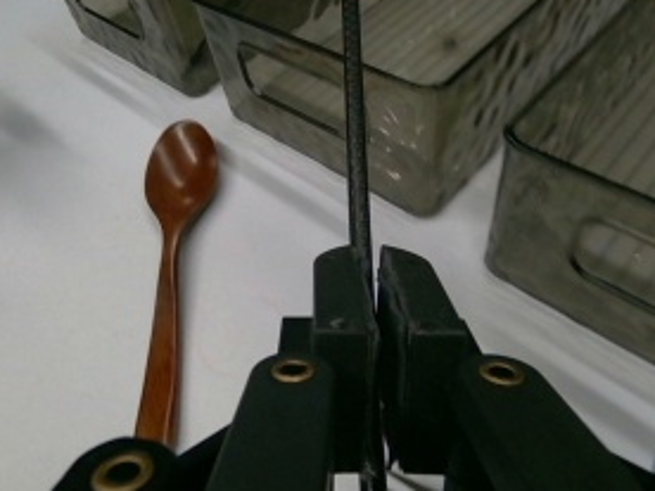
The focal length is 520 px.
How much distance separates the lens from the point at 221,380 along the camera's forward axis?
0.214 m

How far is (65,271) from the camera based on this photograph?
10.33 inches

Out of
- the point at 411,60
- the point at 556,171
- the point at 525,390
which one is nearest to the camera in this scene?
the point at 525,390

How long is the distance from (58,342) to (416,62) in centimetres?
25.8

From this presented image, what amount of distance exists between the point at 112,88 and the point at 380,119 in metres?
0.228

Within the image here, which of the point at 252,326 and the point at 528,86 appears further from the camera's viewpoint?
the point at 528,86

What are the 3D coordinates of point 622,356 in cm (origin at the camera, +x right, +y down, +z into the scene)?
(11.3, 4.3, 19.8)

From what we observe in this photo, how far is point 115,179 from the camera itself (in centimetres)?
29.9

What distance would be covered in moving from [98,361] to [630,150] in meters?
0.273

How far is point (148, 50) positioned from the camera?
13.09 inches

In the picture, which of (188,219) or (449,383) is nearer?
(449,383)

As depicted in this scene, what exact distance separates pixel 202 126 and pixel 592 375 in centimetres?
22.4

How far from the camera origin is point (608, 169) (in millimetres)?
254

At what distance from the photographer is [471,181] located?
0.858 ft

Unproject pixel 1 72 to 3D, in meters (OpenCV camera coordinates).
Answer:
(-0.253, -0.134, 0.391)

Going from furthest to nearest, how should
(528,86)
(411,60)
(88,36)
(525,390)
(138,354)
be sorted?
(88,36), (411,60), (528,86), (138,354), (525,390)

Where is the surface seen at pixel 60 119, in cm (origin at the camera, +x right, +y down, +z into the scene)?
(-18.0, -8.5, 34.3)

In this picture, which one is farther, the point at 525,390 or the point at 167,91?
the point at 167,91

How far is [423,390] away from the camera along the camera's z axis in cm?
7.3

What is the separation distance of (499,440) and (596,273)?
0.500 ft

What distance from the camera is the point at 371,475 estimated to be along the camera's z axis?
0.078m

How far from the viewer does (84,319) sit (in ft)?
0.796

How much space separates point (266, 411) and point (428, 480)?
0.467ft
